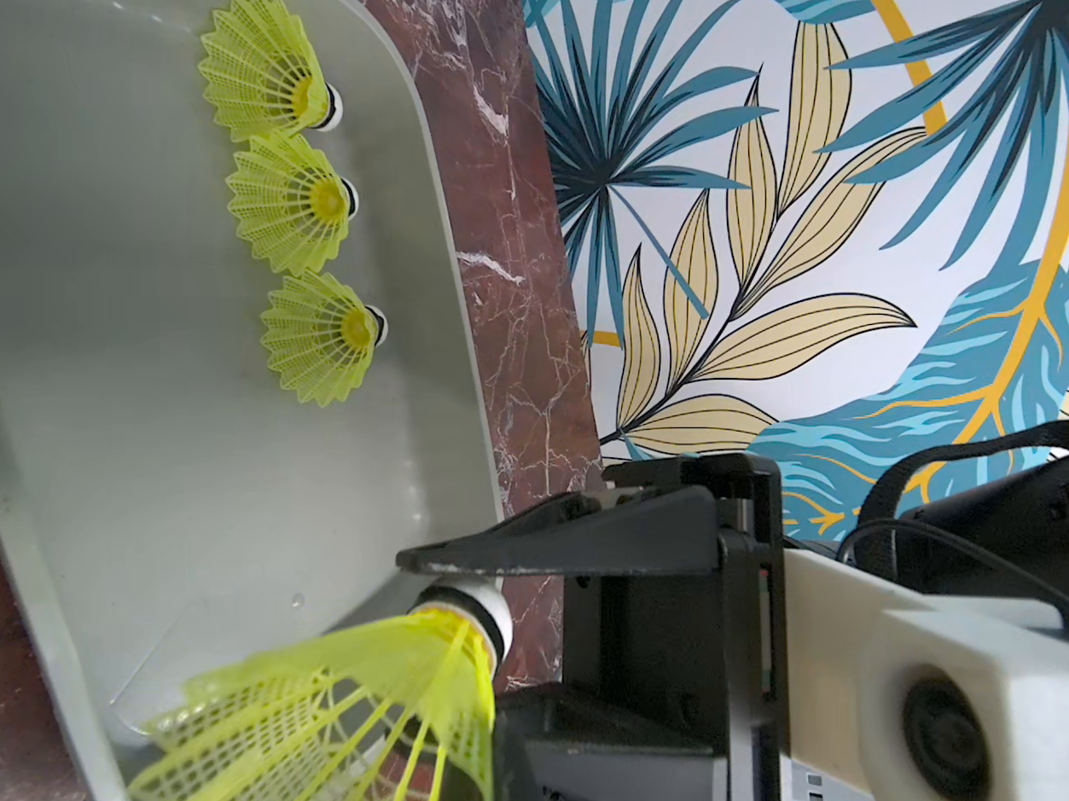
Prompt: How far should the jaws open to grab the neon yellow-green shuttlecock at [269, 93], in mm?
Response: About 60 mm

Prompt: Distance of the neon yellow-green shuttlecock at [269, 93] from the lens, in mm?
Response: About 311 mm

